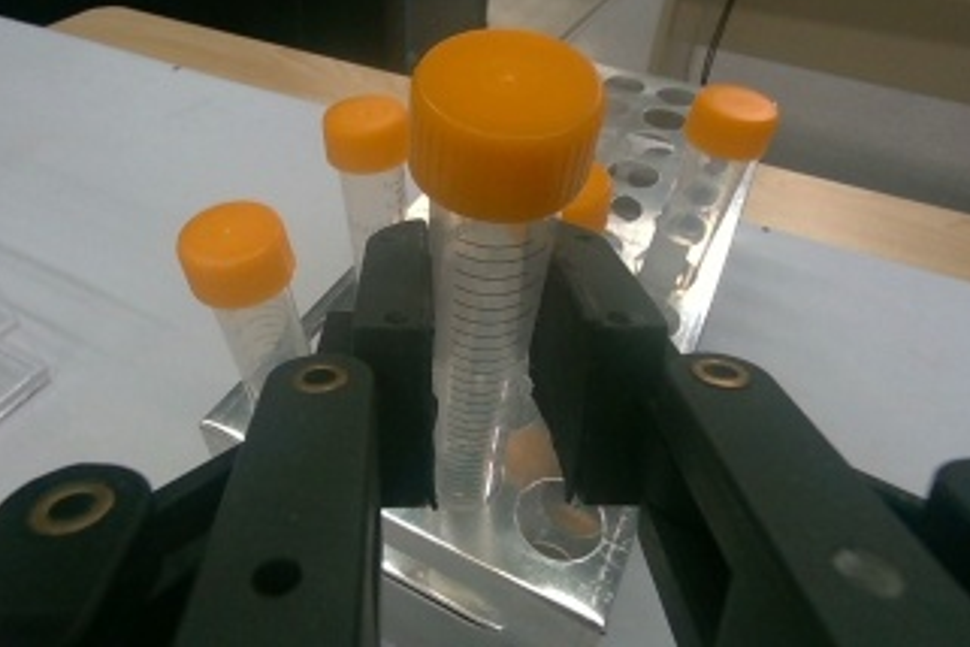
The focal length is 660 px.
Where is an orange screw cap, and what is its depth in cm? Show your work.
Location: (367, 119)
Opposite edges: (365, 98), (365, 173)
Apparent size = 173 − 98 = 75 px
Physical size ≈ 1.9 cm
Depth = focal length × physical size ÷ apparent size = 660 × 1.9 ÷ 75 = 16.7 cm
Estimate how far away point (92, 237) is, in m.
0.323
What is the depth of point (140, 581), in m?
0.058
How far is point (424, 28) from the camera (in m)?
1.708
